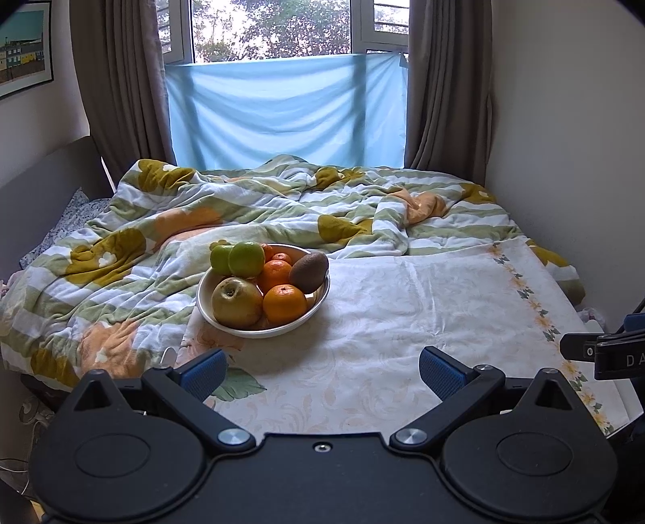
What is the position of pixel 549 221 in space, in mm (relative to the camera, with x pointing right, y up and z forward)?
(875, 235, 900)

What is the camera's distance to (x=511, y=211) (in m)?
1.153

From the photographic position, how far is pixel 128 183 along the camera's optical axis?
94.6cm

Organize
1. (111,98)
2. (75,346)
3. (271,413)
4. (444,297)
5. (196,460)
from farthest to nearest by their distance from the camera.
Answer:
(111,98) > (75,346) > (444,297) > (271,413) > (196,460)

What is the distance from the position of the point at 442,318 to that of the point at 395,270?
12.1 cm

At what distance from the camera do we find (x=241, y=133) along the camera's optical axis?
1.414 metres

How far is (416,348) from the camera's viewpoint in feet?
1.194

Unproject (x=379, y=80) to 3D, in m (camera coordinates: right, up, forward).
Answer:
(0.293, 1.037, 1.273)

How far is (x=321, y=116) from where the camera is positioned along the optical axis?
139.1cm

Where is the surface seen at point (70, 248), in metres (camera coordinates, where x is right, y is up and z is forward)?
(-0.826, 0.111, 0.725)

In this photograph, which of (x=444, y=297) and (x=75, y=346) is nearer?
(x=444, y=297)

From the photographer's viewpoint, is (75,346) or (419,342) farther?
(75,346)

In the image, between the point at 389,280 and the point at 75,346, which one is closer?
the point at 389,280

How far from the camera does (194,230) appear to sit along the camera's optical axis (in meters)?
0.887

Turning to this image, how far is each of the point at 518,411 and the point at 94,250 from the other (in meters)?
1.083

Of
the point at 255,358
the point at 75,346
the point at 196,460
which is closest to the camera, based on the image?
the point at 196,460

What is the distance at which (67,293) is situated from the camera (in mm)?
642

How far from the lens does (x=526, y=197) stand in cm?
103.0

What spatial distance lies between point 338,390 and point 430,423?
10.79 inches

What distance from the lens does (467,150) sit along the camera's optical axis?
4.416ft

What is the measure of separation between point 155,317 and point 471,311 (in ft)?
2.238

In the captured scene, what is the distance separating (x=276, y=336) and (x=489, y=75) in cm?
151.4

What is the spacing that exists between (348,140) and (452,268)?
1237 mm
